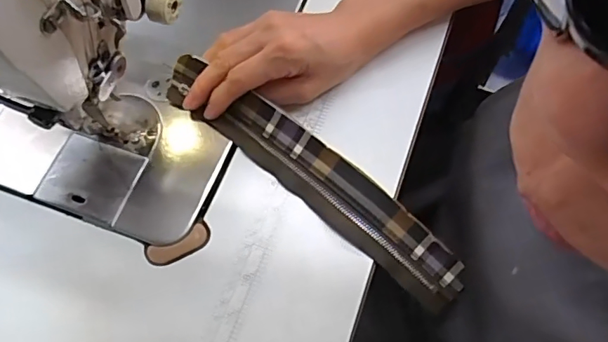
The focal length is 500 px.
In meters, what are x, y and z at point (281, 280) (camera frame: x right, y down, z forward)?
(-0.015, 0.073, 0.333)

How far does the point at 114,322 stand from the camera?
12.69 inches

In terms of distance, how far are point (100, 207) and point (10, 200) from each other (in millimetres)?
66

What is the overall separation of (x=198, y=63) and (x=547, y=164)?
30.6 cm

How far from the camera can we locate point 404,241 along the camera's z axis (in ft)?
1.123

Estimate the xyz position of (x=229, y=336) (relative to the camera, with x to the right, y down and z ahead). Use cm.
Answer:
(-4.7, 10.5, 31.7)

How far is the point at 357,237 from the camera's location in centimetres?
34.2

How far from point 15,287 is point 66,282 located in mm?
36

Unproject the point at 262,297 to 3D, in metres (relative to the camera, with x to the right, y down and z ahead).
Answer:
(-0.027, 0.083, 0.328)

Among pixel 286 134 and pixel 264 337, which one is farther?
pixel 286 134

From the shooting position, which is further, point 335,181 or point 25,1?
point 335,181

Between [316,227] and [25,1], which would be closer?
[25,1]

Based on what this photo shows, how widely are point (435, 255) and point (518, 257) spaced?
0.080 meters

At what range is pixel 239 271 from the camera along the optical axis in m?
0.334

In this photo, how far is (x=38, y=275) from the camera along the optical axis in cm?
34.0

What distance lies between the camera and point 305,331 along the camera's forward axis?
319 mm

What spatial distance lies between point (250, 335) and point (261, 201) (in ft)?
0.296

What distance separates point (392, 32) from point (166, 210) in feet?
0.707

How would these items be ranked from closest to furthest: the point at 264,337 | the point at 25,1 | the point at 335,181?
the point at 25,1 < the point at 264,337 < the point at 335,181

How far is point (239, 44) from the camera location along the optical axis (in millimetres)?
354

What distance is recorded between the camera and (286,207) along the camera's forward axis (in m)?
0.353

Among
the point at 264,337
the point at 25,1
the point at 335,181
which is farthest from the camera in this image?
the point at 335,181

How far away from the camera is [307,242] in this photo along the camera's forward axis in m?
0.343
